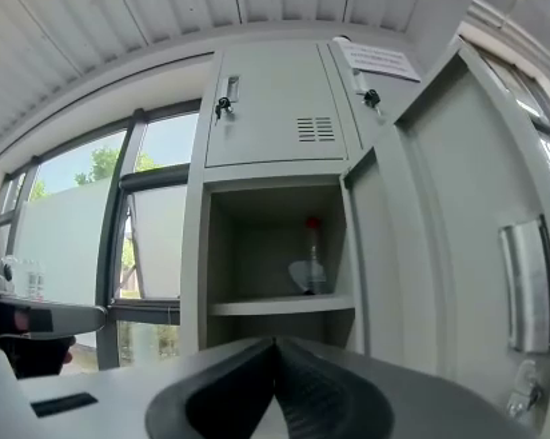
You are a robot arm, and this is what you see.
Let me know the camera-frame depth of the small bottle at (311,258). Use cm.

59 centimetres

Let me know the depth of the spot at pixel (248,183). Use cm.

35 centimetres

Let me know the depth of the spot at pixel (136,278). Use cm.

117 centimetres

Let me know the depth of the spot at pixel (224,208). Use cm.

48 centimetres

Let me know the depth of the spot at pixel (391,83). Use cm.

41 centimetres

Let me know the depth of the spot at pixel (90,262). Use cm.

109 centimetres

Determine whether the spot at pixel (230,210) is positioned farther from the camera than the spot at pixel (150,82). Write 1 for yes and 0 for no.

0

